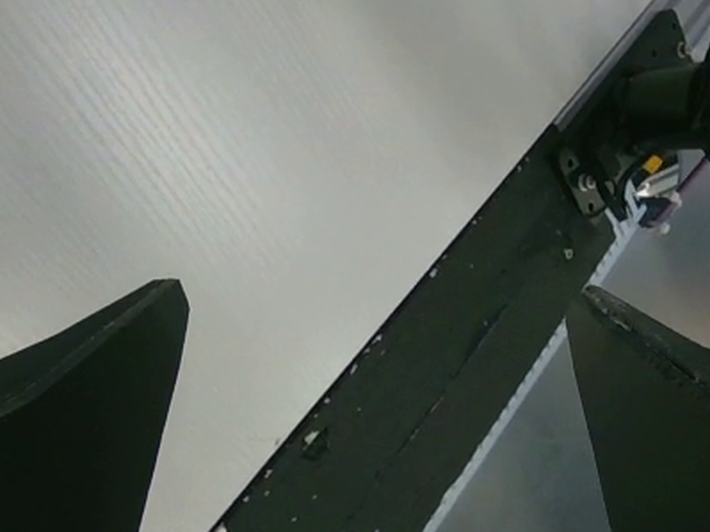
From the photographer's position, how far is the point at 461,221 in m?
0.433

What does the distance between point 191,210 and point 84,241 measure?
5.0 centimetres

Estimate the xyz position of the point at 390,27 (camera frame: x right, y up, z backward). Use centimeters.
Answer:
(2.0, 13.4, -38.2)

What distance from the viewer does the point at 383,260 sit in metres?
0.398

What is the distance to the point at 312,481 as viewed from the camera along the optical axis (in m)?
0.379

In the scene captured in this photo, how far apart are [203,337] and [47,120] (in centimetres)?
12.0

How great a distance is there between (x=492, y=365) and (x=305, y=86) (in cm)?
22.2

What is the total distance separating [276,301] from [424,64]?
0.537 feet

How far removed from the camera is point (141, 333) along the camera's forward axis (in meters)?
0.127

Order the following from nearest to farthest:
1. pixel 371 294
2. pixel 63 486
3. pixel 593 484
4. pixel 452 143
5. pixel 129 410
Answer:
1. pixel 63 486
2. pixel 129 410
3. pixel 371 294
4. pixel 452 143
5. pixel 593 484

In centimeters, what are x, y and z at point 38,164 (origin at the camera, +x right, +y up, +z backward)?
(-12.8, 4.1, -28.0)

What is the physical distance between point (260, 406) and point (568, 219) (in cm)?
26.4

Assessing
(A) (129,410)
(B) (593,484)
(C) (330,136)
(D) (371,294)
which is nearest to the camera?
(A) (129,410)

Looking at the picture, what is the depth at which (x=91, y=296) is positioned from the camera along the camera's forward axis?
0.981 ft

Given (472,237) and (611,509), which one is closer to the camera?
(611,509)

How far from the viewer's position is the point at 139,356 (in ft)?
0.414

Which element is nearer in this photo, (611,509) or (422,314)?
(611,509)

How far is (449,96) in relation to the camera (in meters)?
0.416

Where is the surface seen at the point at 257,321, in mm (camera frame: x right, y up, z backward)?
(-49, -27, -351)

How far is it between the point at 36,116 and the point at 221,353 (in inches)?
5.35

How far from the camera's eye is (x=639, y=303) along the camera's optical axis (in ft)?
1.861

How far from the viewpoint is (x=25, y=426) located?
0.087m

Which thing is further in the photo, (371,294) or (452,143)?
(452,143)
